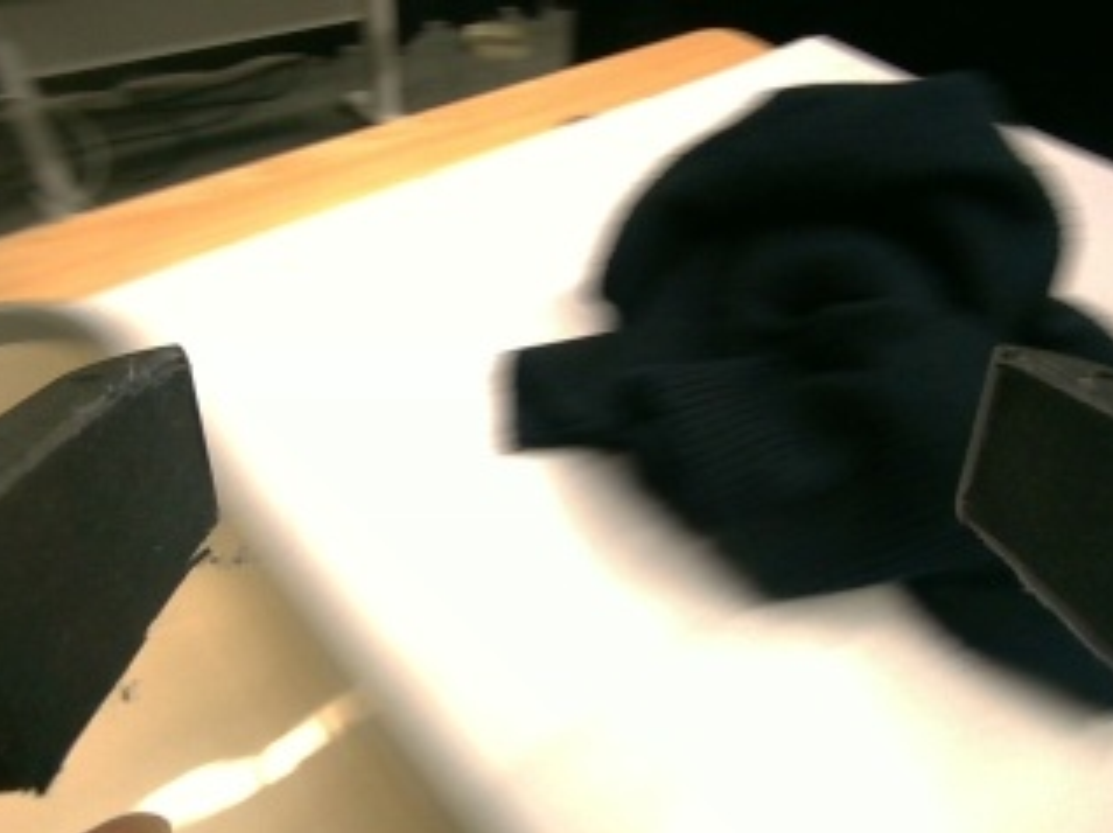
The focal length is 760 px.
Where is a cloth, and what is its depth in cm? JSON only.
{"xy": [838, 369], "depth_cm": 24.9}
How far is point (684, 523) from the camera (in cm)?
29.0
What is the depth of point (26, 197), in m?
1.480
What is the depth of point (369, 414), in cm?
31.3
